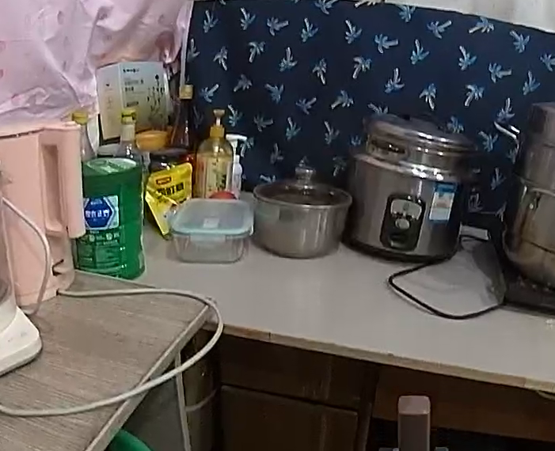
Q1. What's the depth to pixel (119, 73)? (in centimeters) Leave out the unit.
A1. 102.0

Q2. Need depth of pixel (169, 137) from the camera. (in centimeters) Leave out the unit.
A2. 111.3

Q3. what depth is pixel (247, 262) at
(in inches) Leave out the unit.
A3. 34.7

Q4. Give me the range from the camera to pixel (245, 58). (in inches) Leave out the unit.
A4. 46.7

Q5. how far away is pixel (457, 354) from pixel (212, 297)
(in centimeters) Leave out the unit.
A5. 37.5

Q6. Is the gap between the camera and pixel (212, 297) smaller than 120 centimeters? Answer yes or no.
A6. Yes.

